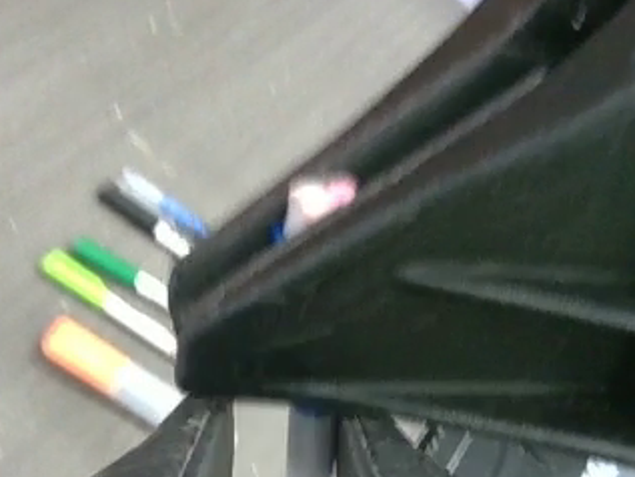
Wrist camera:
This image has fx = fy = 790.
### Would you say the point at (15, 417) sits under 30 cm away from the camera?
nope

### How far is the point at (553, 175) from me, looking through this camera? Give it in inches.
4.3 in

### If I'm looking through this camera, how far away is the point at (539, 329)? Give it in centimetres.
12.3 cm

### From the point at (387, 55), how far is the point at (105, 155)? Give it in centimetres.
28.0 cm

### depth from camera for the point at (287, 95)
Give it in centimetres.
60.1 cm

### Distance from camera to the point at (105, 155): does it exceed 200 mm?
yep

